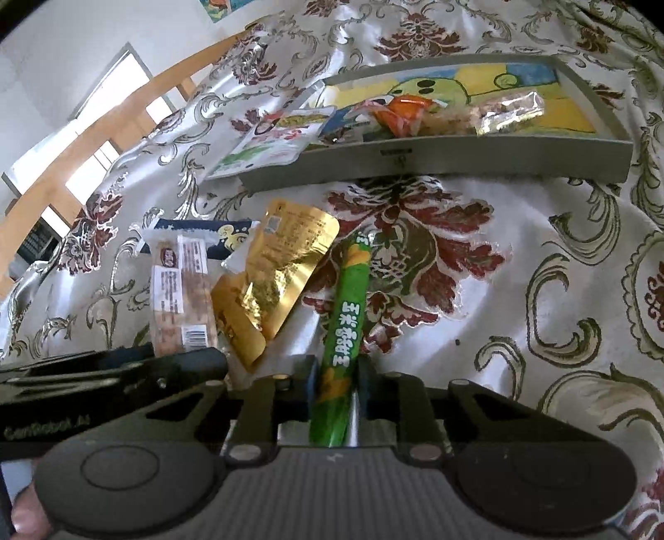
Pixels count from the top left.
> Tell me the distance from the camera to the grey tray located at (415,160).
about 20.6 cm
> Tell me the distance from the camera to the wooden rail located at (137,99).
about 46.9 cm
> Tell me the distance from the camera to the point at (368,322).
about 16.4 cm
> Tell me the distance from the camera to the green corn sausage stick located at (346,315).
about 15.1 cm
